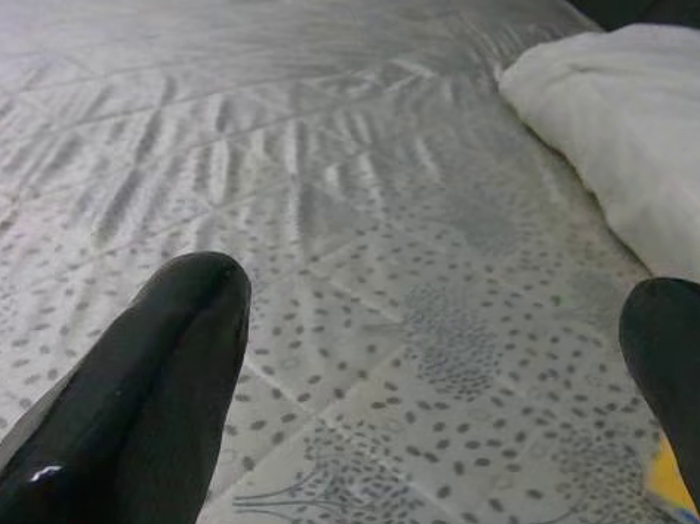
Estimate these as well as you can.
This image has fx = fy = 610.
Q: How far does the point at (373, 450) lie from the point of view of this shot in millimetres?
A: 337 mm
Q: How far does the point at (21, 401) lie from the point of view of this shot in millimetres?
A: 342 mm
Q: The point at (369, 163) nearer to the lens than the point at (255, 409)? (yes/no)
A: No
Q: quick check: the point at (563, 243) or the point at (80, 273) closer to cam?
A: The point at (80, 273)
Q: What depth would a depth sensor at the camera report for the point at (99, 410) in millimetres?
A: 64 mm
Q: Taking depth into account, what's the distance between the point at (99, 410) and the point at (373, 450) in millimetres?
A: 291 mm
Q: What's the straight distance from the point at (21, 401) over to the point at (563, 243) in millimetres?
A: 436 mm
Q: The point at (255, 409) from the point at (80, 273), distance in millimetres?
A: 171 mm
